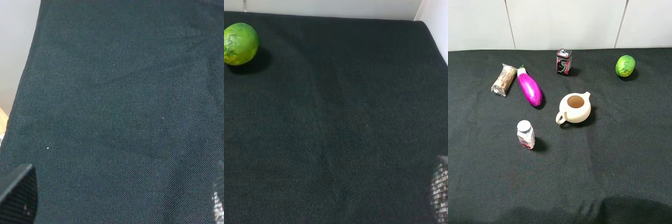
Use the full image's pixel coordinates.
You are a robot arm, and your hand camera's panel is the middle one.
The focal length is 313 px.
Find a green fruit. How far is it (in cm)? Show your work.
Pixel: (238, 44)
Edges: (238, 22), (238, 65)
Apparent span = 65 - 22 = 43 px
Physical span ≈ 7.4 cm
Distance from the camera = focal length · physical span / apparent span = 313 · 7.4 / 43 = 53.9 cm
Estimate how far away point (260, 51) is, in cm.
58.5
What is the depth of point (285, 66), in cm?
56.6
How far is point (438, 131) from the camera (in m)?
0.509
